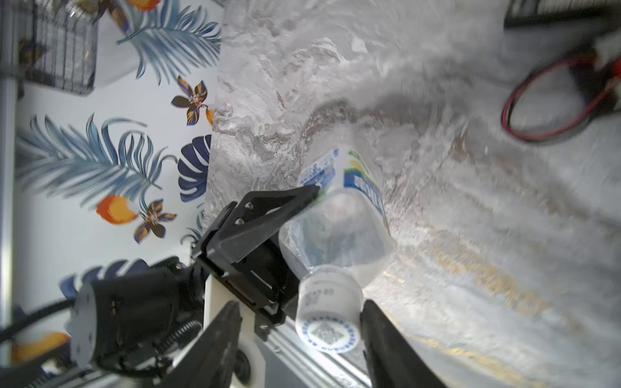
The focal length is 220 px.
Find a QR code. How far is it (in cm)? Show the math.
Pixel: (324, 332)
Edge pixels: (317, 327), (337, 340)
Apparent size = √((337 - 317)² + (340 - 327)²) = 24 px
Actual size ≈ 1.1 cm
Depth = focal length × actual size / apparent size = 220 × 1.1 / 24 = 10.1 cm
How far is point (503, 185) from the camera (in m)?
0.25
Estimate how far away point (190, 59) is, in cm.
62.5
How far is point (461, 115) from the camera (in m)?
0.27
